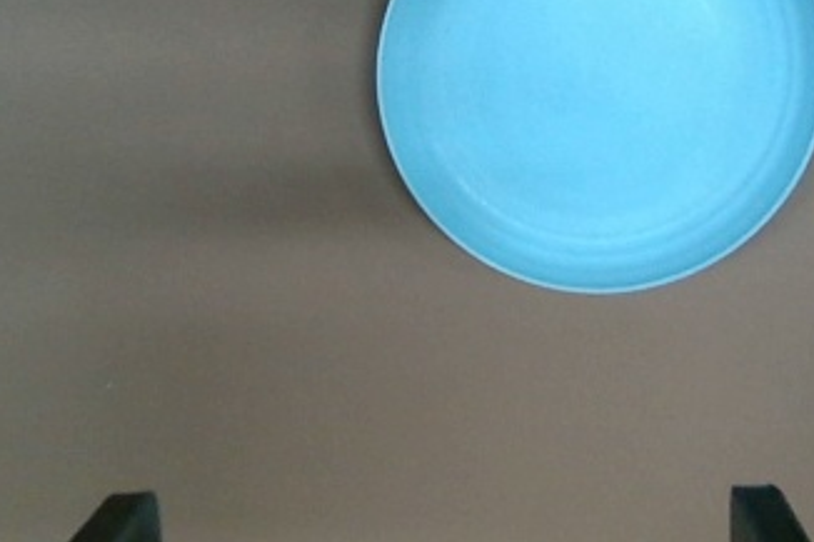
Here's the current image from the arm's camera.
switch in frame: No
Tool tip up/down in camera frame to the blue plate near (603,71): Up
